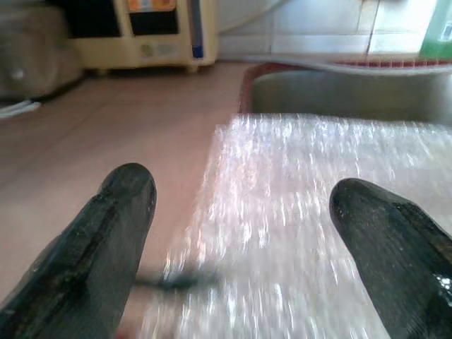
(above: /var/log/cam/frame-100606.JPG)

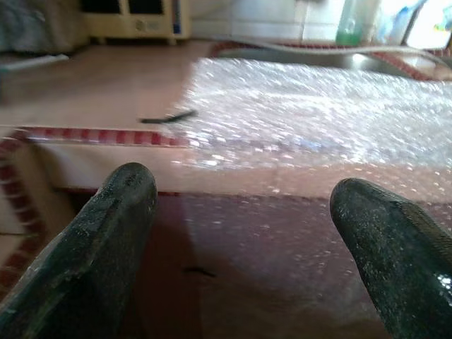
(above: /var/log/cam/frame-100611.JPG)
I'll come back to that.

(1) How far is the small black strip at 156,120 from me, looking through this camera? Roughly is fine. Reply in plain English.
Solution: Roughly 0.33 m from the viewpoint.
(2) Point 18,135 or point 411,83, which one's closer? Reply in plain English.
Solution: The closer one is point 18,135.
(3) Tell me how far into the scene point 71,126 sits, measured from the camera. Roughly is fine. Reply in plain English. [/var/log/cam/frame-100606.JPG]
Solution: Close to 0.33 m.
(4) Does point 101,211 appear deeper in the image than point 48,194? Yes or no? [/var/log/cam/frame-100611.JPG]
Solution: no
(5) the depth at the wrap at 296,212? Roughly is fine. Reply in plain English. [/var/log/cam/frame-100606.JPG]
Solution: 0.17 m or so.
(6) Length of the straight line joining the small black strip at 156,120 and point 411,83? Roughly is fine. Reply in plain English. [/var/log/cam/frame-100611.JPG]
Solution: Roughly 0.34 m.
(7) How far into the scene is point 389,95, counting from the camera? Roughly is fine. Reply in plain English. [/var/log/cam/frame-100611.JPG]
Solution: 0.36 m.
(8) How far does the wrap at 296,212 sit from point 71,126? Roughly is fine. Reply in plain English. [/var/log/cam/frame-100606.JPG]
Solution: approx 0.28 m
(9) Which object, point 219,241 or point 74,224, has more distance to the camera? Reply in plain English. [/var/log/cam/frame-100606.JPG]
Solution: Looks like point 219,241.
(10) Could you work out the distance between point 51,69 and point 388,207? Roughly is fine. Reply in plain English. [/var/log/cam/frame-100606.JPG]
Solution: Close to 0.43 m.
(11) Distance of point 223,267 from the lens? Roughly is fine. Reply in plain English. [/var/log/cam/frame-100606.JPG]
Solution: It's about 0.14 m away.
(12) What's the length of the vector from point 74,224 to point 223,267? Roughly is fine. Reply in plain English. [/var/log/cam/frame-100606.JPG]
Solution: Looks like 0.09 m.
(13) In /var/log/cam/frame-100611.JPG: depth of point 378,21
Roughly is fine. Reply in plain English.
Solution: It's about 0.72 m away.
